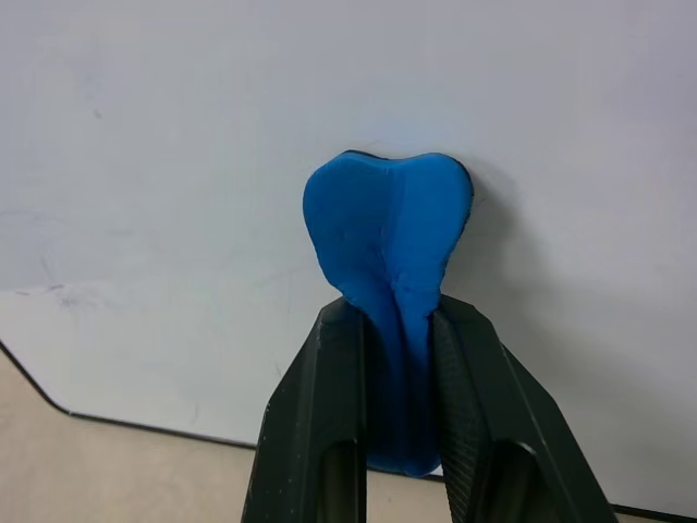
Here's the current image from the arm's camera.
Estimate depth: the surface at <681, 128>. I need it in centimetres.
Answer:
It's about 7.6 centimetres away.
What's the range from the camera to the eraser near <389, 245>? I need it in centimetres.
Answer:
The camera is 8.9 centimetres from the eraser near <389, 245>.
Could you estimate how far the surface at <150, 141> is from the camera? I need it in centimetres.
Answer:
Approximately 10.6 centimetres.
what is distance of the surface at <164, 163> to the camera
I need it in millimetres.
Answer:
The surface at <164, 163> sits about 109 millimetres away.
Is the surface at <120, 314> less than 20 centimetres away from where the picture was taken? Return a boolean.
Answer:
True
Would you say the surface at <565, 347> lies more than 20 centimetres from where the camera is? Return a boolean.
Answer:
False
